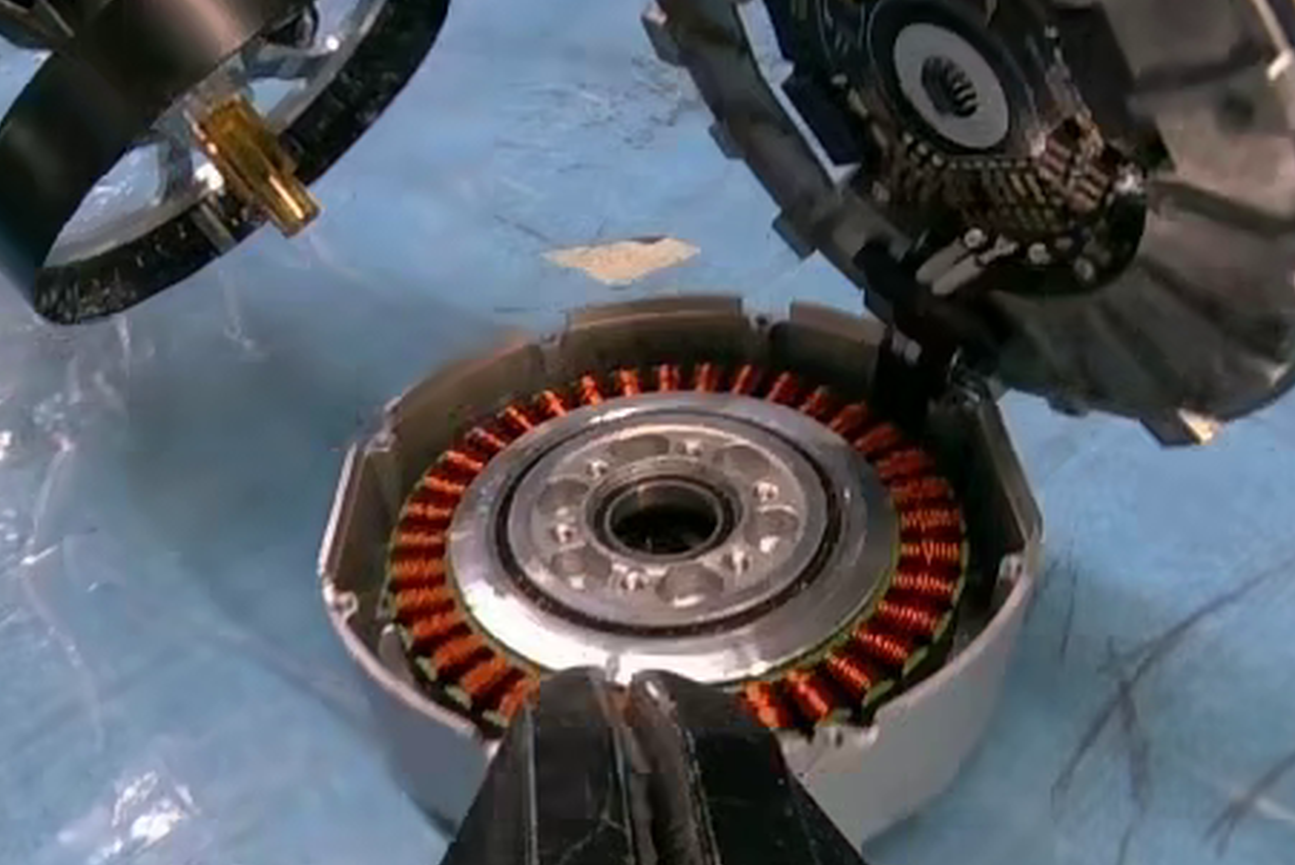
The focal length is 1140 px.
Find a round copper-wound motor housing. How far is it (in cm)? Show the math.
Pixel: (452, 619)
Endpoints: (322, 552), (1031, 577)
Size in the image = √((1031 - 322)² + (577 - 552)²) = 709 px
Real size ≈ 8.8 cm
Distance from the camera = focal length · real size / size in the image = 1140 · 8.8 / 709 = 14.1 cm
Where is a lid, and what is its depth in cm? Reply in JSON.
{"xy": [1058, 122], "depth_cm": 11.0}
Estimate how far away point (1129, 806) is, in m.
0.144
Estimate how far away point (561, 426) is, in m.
0.169
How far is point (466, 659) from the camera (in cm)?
14.2
